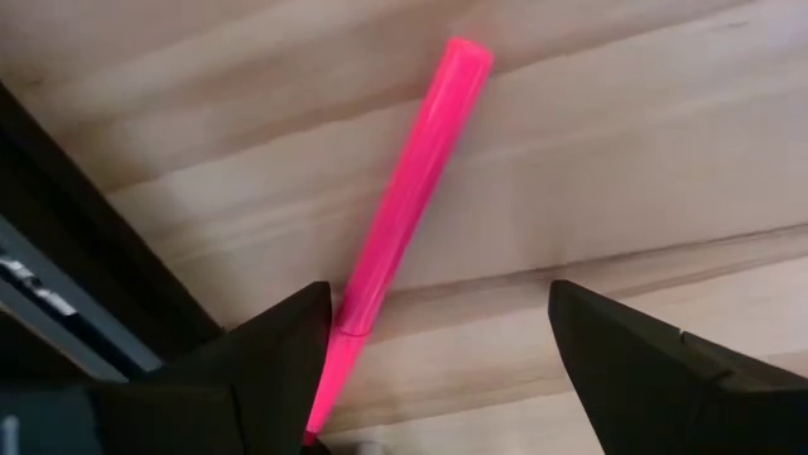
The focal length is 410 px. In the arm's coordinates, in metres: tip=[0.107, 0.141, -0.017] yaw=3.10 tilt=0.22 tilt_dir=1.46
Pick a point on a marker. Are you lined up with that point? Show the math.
Marker: at (404, 216)
Going straight down, the gripper lands at: (443, 286)
Error right in the picture ~ -0.011 m
Error up in the picture ~ 0.028 m
Picture right, in the arm's axes = (cos(yaw), sin(yaw)) = (cos(3.10), sin(3.10)) = (-0.999, 0.042)
Picture up, in the arm's axes = (-sin(yaw), cos(yaw)) = (-0.042, -0.999)
Move = error right * picture right + error up * picture up = -0.011 * (-0.999, 0.042) + 0.028 * (-0.042, -0.999) = (0.010, -0.028) m
Target = tip + move = (0.107, 0.141) + (0.010, -0.028) = (0.117, 0.113) m
Distance to move = sqrt(0.010**2 + (-0.028)**2) = 0.030 m
Lined up (within 0.02 m)? 0.030 >= 0.02, so no
